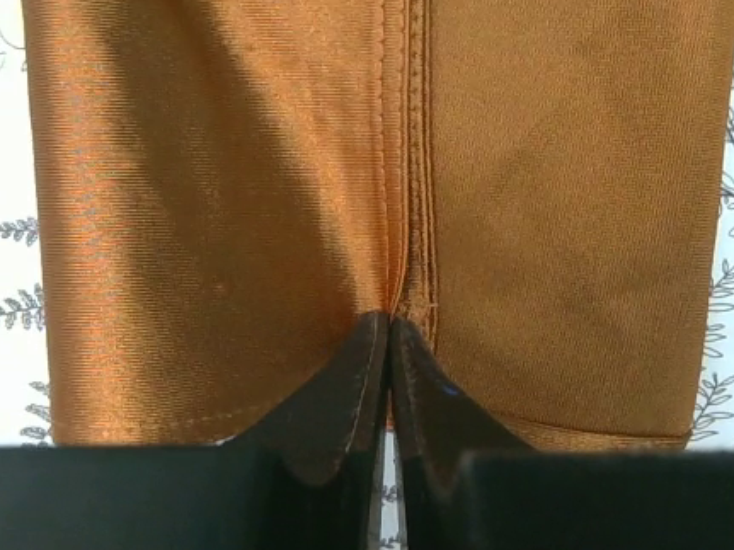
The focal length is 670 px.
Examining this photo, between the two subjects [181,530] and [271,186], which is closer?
[181,530]

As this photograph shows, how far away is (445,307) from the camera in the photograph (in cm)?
15.0

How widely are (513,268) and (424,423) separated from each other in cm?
7.0

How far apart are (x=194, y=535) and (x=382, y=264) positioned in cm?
11.9

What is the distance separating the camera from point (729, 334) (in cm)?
15.5

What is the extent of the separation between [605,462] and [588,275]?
121 mm

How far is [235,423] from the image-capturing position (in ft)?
0.484

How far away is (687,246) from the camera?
148mm

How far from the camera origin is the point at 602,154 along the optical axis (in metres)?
0.144

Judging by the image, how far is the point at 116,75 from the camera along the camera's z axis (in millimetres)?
134

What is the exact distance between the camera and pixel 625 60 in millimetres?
141

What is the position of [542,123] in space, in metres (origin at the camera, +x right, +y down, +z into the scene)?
(0.038, -0.033, 0.143)

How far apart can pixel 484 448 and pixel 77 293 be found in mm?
97

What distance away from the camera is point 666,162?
14.5 cm

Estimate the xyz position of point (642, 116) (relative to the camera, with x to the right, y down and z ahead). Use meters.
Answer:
(0.061, -0.035, 0.143)

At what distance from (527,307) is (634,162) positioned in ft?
0.131

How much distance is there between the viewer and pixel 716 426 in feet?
0.524

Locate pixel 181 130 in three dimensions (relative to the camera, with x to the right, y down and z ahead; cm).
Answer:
(-3.8, -3.0, 13.9)

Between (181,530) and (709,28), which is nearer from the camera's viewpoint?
(181,530)

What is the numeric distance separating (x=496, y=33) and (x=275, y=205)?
6.1 cm

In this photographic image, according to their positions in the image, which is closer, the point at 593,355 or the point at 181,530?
the point at 181,530
